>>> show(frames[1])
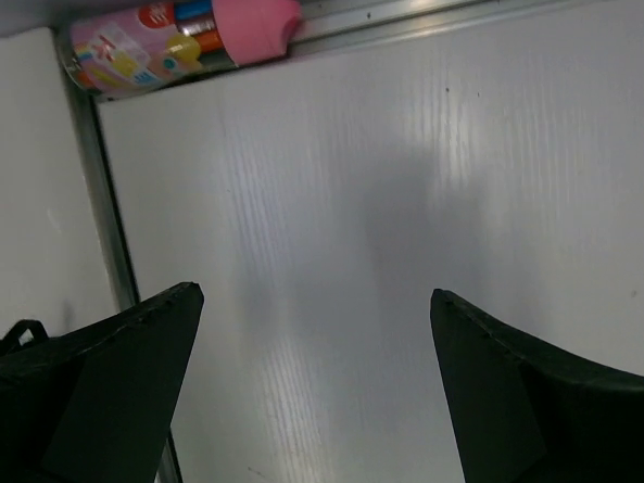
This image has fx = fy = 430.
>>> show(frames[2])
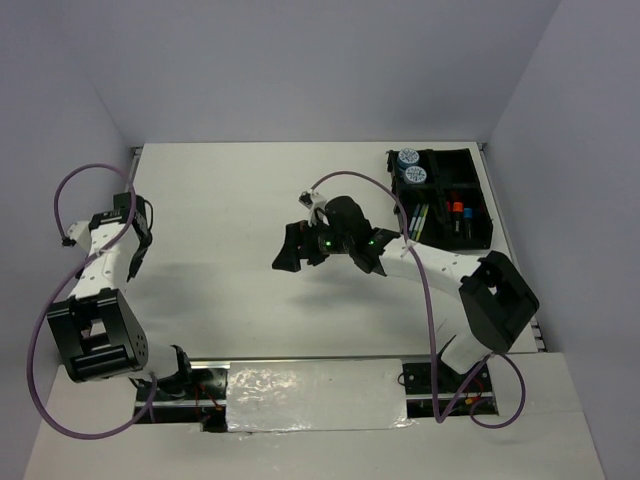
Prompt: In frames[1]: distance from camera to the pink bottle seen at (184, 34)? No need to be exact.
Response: 23 centimetres

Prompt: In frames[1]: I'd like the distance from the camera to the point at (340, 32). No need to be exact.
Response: 24 centimetres

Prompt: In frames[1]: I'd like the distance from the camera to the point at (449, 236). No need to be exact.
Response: 24 centimetres

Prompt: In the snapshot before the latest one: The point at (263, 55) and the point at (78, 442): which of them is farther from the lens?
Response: The point at (263, 55)

